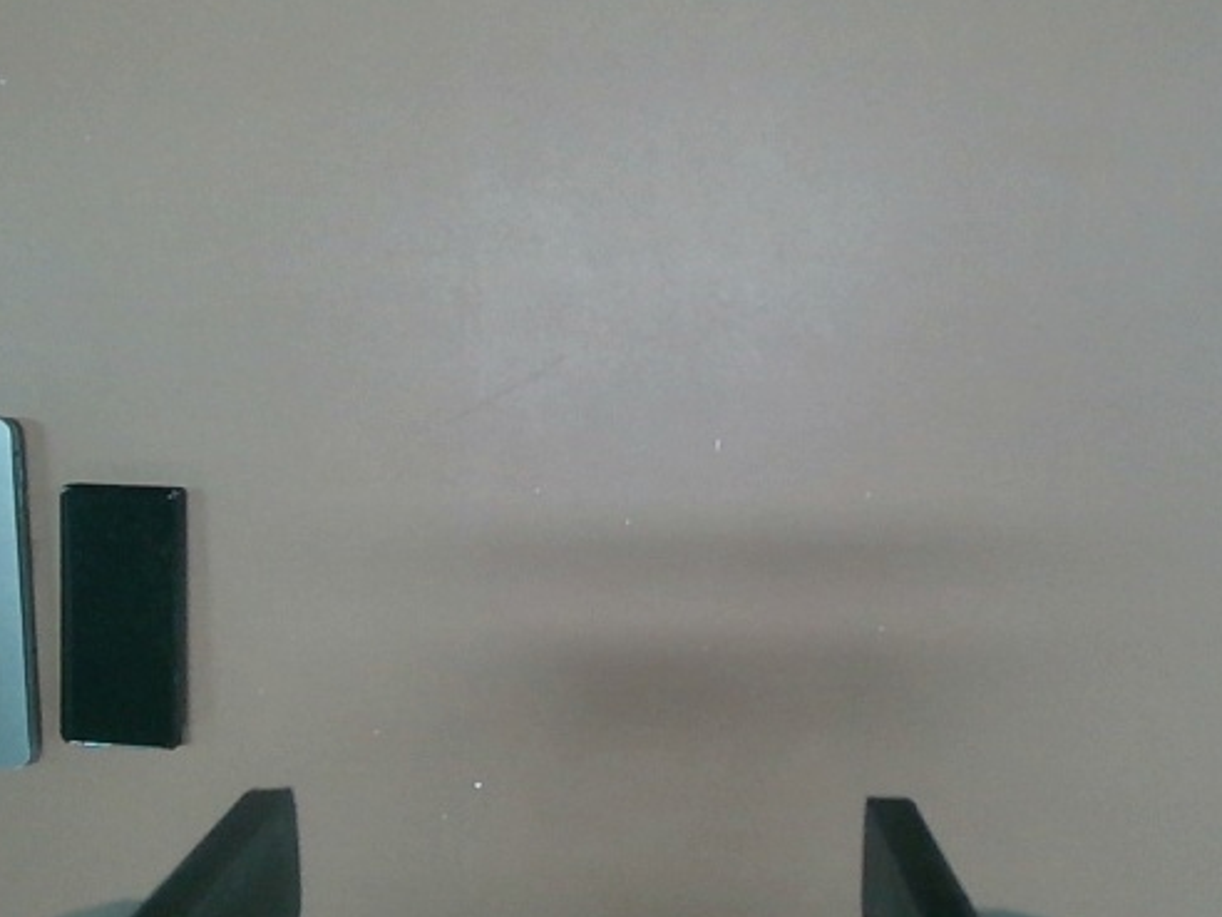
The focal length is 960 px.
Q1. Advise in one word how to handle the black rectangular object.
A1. Gently

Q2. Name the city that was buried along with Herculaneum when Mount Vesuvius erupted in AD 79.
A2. Pompeii was buried along with Herculaneum by the eruption.

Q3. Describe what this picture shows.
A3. A mostly bare brownish-grey surface has a black rectangular object and the edge of a silver-grey object at the left, with two dark gripper fingers at the bottom.

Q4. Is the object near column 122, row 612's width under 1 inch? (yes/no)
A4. No

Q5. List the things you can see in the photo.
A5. Black rectangular object, silver-grey object, gripper fingers

